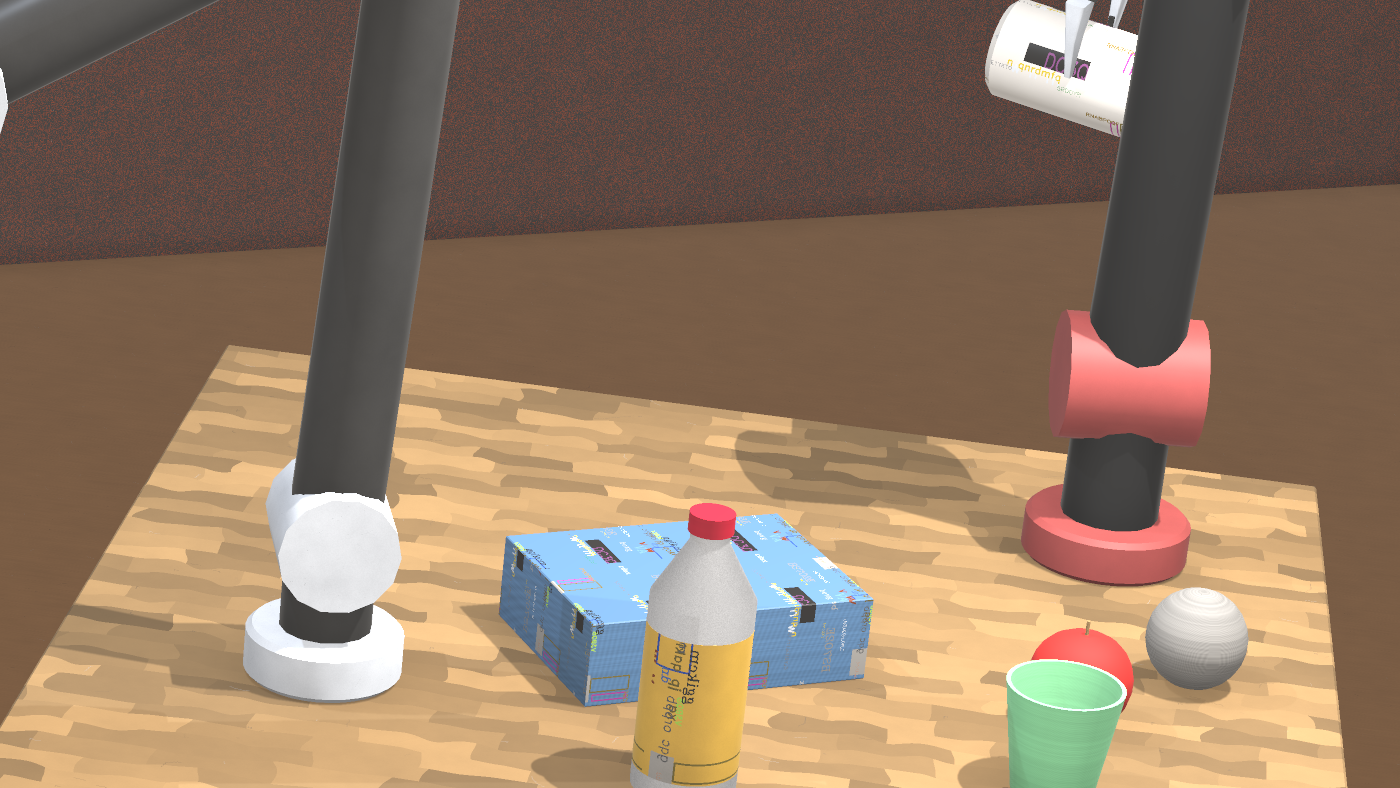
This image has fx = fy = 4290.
Input: Please compare the spot at (377, 501) and the jar at (1040, 66) and say which is nearer to the camera.
A: the spot at (377, 501) B: the jar at (1040, 66)
Output: A
Input: Depth to the box at (612, 576), please.
A: 1.42 metres B: 2.96 metres
Output: B
Input: Tell me the distance from the camera to the cup at (1060, 723).
A: 2.80 metres B: 21.96 metres C: 5.56 metres D: 11.05 metres
Output: A
